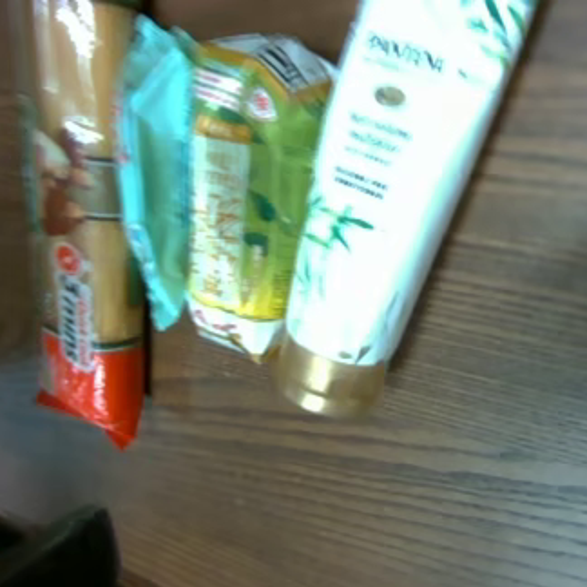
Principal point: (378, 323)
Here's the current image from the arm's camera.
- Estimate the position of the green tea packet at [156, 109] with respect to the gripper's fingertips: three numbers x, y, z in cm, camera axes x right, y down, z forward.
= (-9.6, -12.8, 15.9)
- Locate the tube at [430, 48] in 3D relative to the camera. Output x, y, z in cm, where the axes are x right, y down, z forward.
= (1.8, -9.8, 20.8)
